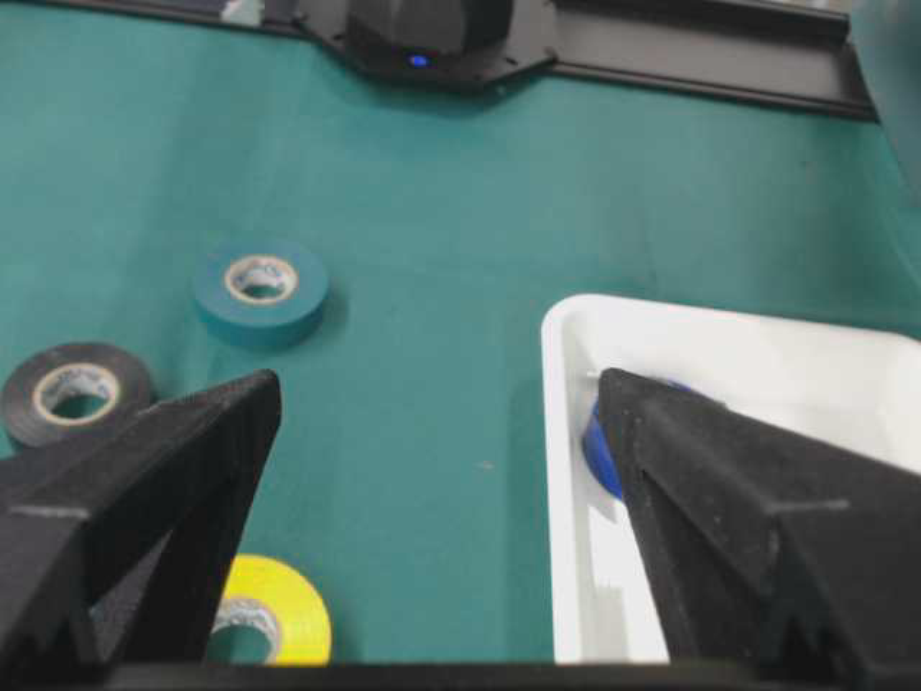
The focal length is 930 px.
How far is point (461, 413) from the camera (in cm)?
46.7
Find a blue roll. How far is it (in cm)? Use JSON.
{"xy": [261, 288], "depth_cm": 50.5}
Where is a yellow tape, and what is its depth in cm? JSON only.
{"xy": [269, 598], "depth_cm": 36.5}
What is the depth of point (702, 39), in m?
0.77
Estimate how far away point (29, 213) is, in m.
0.53
